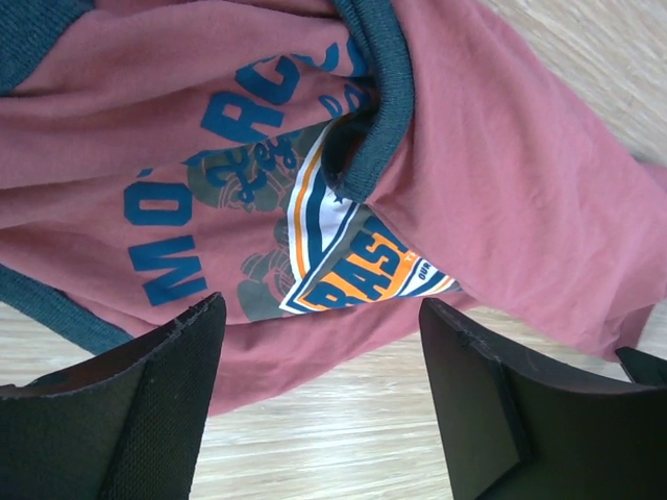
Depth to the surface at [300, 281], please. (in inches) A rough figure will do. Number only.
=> 8
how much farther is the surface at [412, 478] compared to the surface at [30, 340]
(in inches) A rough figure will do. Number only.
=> 7
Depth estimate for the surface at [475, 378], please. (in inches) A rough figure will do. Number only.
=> 4
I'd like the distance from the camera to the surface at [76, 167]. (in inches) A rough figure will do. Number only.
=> 5
